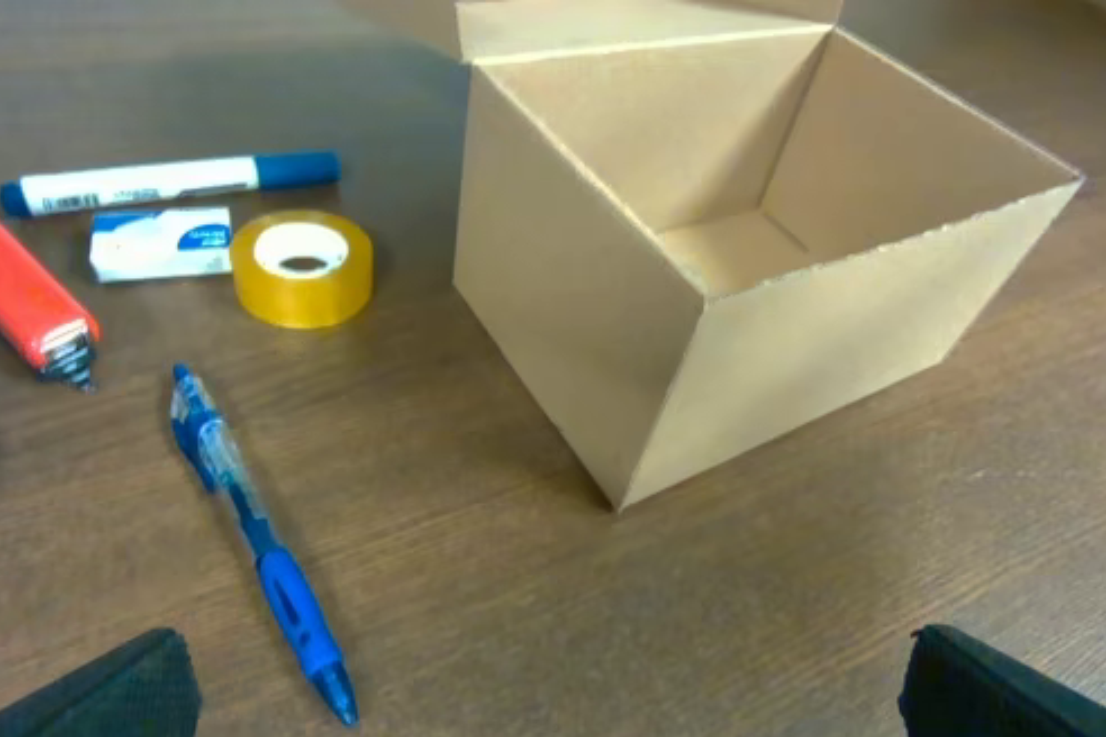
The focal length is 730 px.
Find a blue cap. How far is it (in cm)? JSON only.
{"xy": [300, 169], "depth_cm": 34.5}
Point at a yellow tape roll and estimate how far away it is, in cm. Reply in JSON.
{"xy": [300, 248], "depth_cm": 30.8}
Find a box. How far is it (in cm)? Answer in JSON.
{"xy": [754, 216], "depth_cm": 40.7}
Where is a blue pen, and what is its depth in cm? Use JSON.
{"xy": [201, 428], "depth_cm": 24.5}
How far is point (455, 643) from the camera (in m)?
0.223
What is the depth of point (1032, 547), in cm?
28.8
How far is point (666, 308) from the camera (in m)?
0.204
